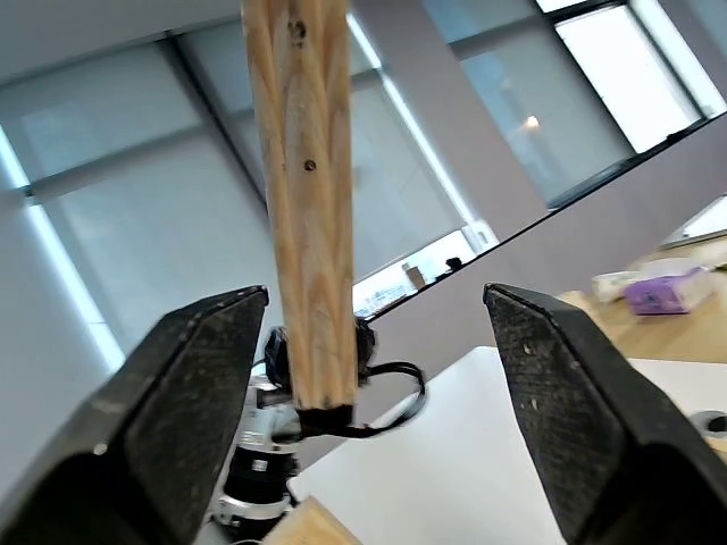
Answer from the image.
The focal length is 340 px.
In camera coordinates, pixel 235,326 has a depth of 81 millimeters.
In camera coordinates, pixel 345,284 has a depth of 151 millimeters.
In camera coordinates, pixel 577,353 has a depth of 60 millimeters.
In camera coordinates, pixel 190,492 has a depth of 64 millimeters.
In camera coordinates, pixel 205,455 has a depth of 68 millimeters.
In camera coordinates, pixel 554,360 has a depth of 65 millimeters.
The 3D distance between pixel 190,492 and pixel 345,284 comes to 97 millimeters.
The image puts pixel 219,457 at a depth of 73 millimeters.
